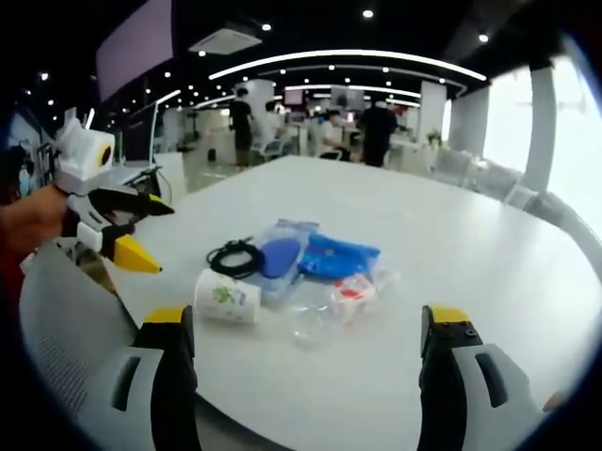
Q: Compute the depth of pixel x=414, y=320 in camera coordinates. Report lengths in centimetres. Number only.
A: 24.2
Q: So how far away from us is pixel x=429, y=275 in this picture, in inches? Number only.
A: 12.8
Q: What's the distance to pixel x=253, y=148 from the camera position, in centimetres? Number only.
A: 299.9
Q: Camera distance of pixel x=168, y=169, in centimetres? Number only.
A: 165.2
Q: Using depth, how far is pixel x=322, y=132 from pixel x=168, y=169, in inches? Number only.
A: 81.8
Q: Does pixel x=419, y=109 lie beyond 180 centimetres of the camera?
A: Yes
